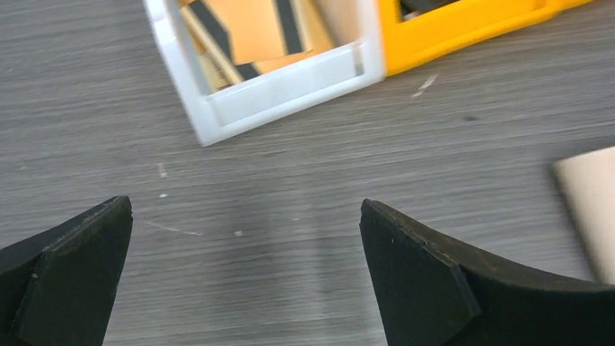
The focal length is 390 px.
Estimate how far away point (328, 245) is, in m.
0.235
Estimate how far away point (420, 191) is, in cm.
24.1
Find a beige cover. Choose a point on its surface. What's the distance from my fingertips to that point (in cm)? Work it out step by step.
Where the fingertips would meet: at (244, 209), depth ≈ 14.9 cm
Beige cover: at (597, 174), depth ≈ 21.5 cm
Ahead = object depth − fingertip depth = 21.5 − 14.9 = 6.6 cm
Right of the fingertips ≈ 19.5 cm
Down from the fingertips ≈ -1.1 cm
Total distance = √(ahead² + right² + down²) = √(6.6² + 19.5² + (-1.1)²) = 20.6 cm
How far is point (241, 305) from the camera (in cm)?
22.8
